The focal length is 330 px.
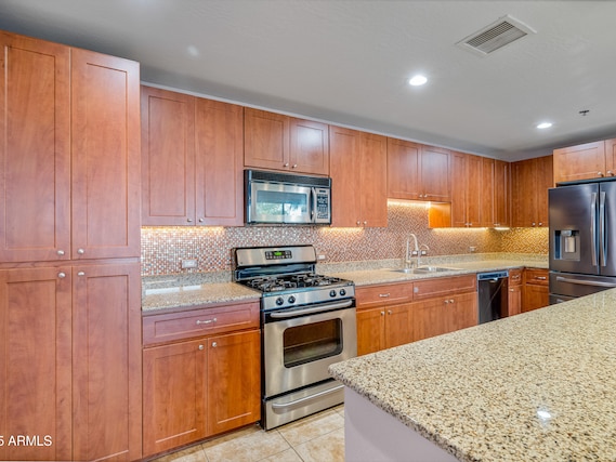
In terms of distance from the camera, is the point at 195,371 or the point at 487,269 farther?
the point at 487,269

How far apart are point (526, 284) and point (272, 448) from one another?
3550 millimetres

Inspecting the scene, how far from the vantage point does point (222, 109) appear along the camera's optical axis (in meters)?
2.52

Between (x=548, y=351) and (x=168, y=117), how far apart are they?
2.48 m

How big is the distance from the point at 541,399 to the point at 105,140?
2.20 meters

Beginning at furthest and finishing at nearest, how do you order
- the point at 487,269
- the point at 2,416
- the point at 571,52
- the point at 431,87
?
1. the point at 487,269
2. the point at 431,87
3. the point at 571,52
4. the point at 2,416

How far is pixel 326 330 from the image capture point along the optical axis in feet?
8.47

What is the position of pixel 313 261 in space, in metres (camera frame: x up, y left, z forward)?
(-0.29, -0.05, 3.12)

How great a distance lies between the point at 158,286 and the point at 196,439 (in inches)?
42.5

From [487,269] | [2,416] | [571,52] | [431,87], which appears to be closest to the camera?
[2,416]

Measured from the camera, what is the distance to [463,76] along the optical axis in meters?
2.30

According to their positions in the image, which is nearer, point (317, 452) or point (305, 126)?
point (317, 452)

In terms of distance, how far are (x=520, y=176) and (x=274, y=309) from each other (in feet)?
13.0

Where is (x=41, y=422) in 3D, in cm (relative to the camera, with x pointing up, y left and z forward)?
(-96, 133, 171)

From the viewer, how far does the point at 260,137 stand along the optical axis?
267 centimetres

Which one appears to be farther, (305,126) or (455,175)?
(455,175)

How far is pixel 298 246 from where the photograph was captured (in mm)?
3092

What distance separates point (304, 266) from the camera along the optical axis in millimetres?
3093

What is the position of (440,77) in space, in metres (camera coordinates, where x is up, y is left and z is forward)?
(1.10, -0.95, 2.33)

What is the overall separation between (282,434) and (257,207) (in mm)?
1624

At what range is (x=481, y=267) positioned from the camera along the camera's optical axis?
373cm

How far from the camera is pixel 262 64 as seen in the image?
220 cm

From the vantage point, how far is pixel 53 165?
1.76m
